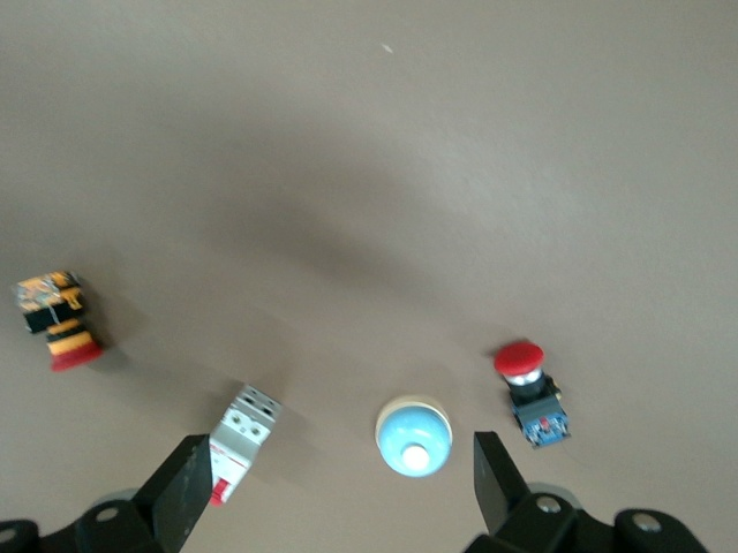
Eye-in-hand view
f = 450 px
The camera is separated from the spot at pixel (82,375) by 391 mm.
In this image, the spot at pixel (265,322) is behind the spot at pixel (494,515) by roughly 246 mm.
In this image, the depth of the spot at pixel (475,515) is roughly 402 mm.
